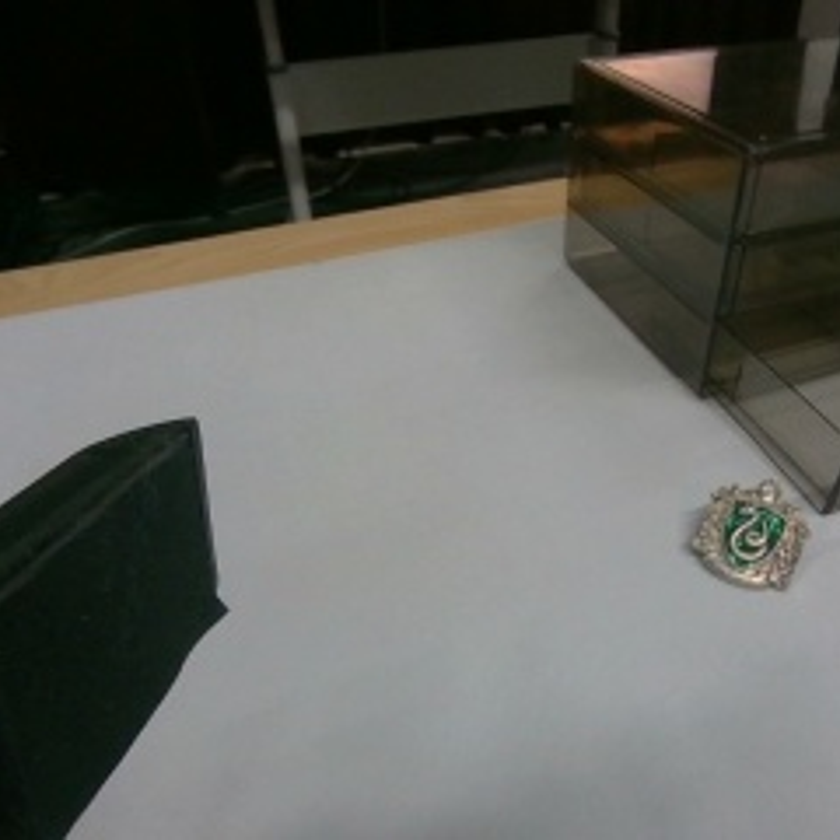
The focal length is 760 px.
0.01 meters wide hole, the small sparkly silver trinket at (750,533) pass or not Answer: No
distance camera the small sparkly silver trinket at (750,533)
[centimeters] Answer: 25.1
